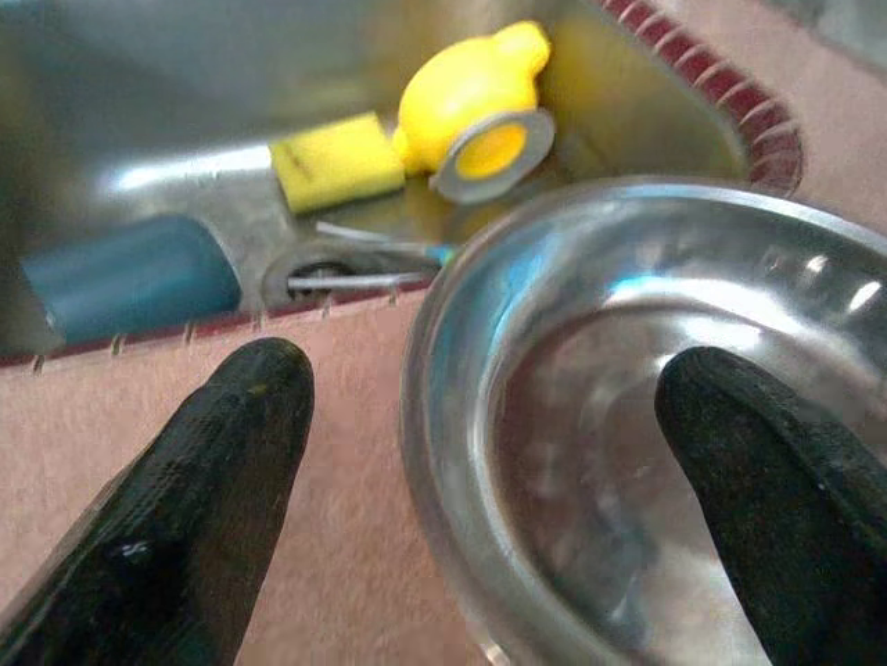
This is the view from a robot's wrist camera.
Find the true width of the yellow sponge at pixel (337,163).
about 86 millimeters
